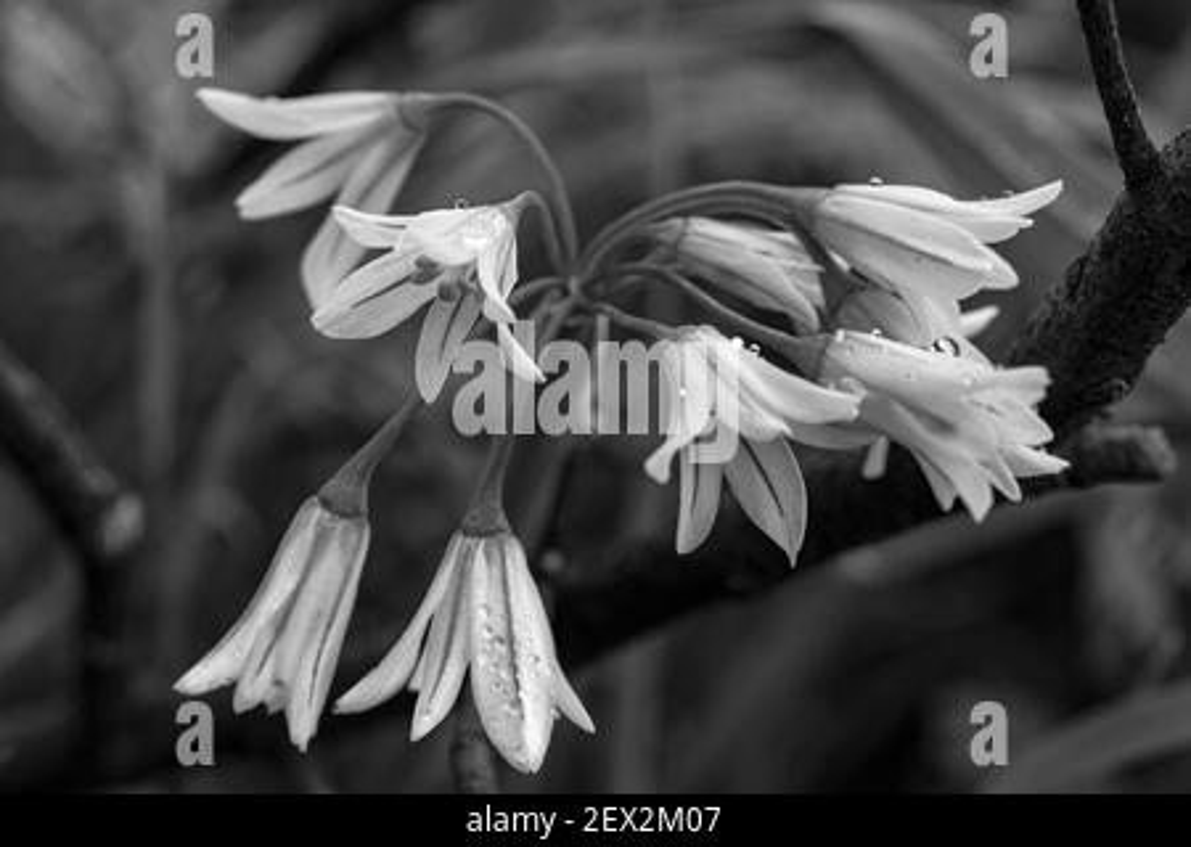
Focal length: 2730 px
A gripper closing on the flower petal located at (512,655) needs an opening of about 0.5 cm.
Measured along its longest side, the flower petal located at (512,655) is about 1.6 cm.
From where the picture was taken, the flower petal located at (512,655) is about 18.4 cm away.
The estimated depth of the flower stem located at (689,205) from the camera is 19.8 cm.
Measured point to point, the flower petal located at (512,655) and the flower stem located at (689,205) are 3.7 cm apart.
